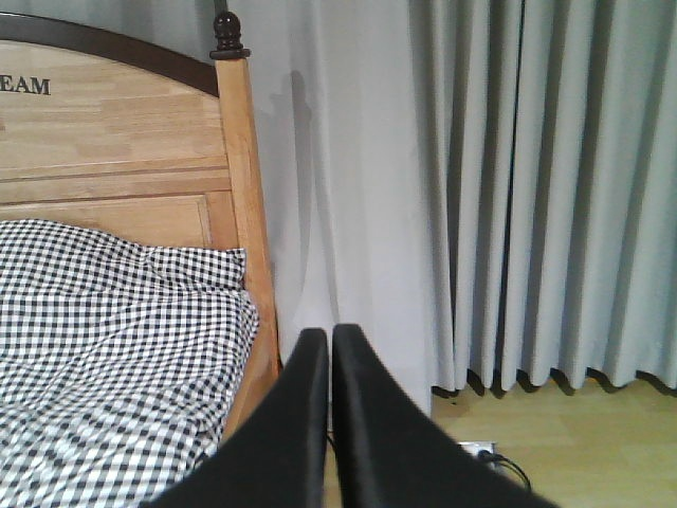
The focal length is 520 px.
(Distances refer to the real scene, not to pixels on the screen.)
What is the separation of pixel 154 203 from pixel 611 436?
133.7 centimetres

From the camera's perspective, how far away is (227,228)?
1.265 m

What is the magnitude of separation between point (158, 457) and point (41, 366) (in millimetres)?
432

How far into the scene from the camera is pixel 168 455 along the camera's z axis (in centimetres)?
68.2

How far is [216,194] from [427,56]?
0.625 metres

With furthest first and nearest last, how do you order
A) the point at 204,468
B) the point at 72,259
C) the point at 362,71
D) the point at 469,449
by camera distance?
the point at 469,449 > the point at 362,71 > the point at 72,259 > the point at 204,468

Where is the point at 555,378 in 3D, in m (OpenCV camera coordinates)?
(0.723, 0.468, 1.682)

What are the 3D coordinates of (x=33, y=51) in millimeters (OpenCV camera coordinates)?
(-643, -392, 1157)

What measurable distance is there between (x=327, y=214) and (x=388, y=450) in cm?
122.9

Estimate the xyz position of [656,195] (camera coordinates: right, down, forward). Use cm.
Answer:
(86.6, -9.4, 140.0)

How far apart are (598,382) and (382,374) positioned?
181.0 cm

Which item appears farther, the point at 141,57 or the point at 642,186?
the point at 642,186

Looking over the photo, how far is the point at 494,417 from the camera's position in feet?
5.016

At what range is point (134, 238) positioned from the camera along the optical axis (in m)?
1.278

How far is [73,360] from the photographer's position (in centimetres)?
98.8

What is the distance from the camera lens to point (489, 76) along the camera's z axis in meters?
1.358

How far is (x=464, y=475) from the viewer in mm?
65

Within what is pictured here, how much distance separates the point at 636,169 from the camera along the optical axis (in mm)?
1424

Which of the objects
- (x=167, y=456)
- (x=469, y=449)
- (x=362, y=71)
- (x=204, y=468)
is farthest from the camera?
(x=469, y=449)

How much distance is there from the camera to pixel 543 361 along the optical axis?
1.578 m

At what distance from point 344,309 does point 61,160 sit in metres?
0.761

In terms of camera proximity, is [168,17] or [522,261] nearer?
[168,17]
